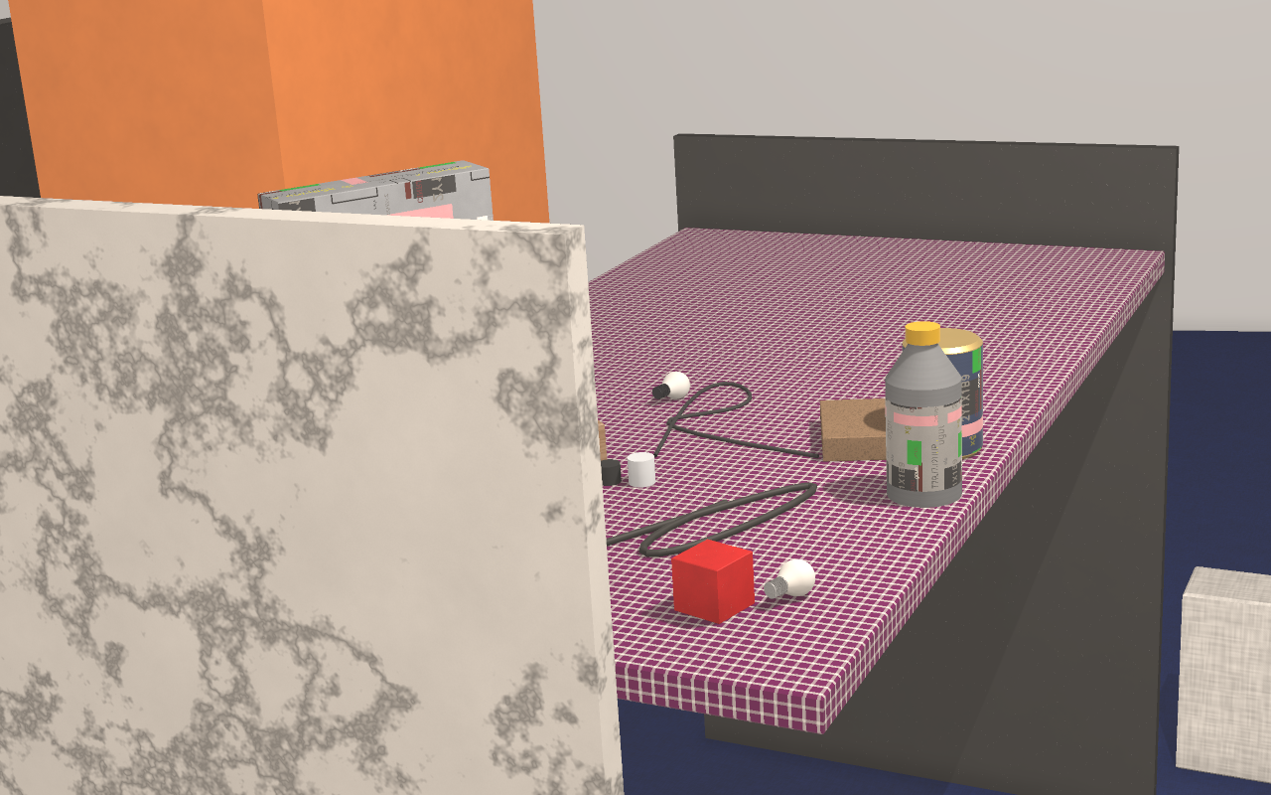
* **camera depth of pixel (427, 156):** 2.72 metres
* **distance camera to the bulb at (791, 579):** 1.40 metres
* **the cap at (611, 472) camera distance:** 1.67 metres
